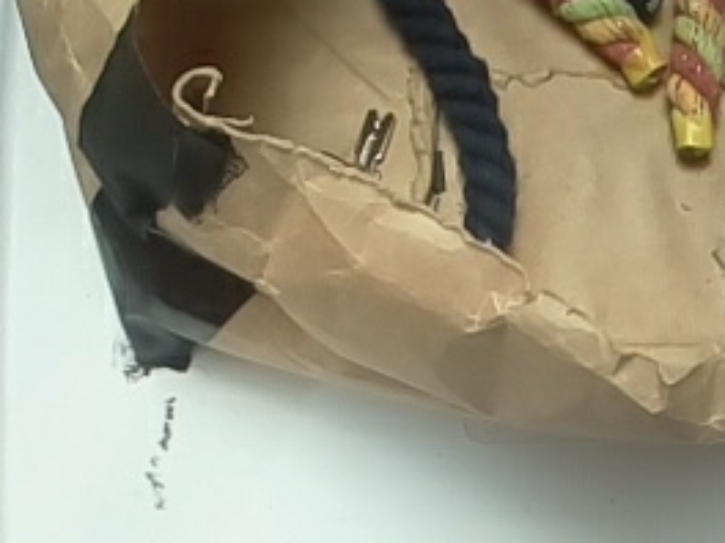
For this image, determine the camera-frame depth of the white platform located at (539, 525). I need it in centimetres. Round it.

28 centimetres

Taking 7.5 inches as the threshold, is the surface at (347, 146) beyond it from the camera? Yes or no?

yes

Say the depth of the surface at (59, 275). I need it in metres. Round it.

0.31 metres

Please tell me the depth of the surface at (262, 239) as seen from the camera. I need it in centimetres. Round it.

19 centimetres

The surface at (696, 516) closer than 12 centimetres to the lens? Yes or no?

no

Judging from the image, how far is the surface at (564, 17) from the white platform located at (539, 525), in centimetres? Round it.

17 centimetres

